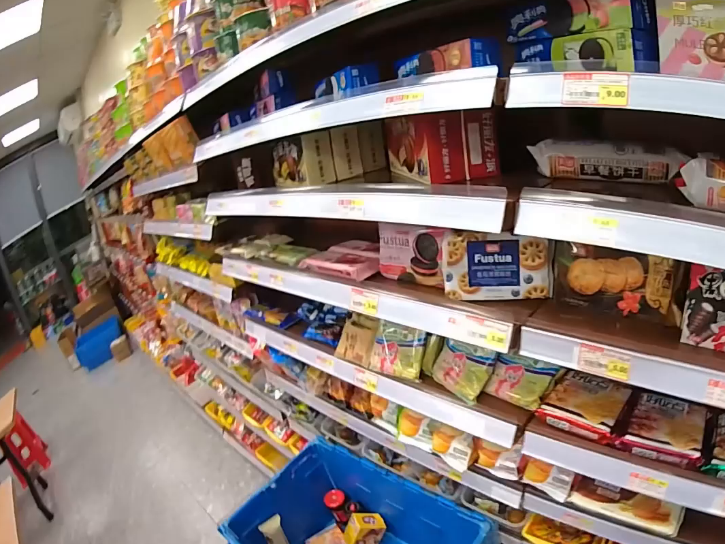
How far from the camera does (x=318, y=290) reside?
2.715ft

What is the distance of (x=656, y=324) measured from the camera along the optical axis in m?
0.449

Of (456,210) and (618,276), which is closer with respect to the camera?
(618,276)

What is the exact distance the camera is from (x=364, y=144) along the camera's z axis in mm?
838

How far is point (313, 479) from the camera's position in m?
1.091

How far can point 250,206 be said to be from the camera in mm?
935

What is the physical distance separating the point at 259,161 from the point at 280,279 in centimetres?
27.8

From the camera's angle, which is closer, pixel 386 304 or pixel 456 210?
pixel 456 210

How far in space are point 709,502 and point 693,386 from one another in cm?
21.5

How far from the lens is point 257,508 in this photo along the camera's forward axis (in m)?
0.968

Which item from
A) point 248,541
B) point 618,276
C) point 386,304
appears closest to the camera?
point 618,276

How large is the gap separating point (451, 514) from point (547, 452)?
36.4cm

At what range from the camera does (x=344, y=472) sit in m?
1.079

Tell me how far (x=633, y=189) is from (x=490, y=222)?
0.216m

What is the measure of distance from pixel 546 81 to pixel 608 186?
8.57 inches

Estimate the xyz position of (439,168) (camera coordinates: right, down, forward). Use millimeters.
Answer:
(110, -156, 608)

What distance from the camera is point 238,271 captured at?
1.057m

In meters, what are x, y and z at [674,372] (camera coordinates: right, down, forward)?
(0.361, 0.111, 0.379)

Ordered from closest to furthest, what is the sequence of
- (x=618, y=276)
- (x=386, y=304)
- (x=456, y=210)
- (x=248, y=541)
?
(x=618, y=276), (x=456, y=210), (x=386, y=304), (x=248, y=541)

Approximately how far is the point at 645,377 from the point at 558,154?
0.324 metres

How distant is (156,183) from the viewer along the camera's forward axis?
1.355 m

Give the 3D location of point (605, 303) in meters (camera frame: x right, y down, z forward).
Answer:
(0.333, 0.038, 0.508)
